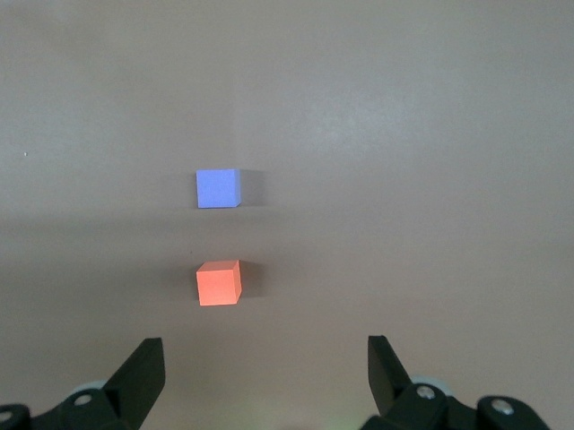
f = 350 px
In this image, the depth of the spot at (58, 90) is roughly 58.2 centimetres.
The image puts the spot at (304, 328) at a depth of 64.8 centimetres.
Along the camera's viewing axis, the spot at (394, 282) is 62.8 centimetres out.
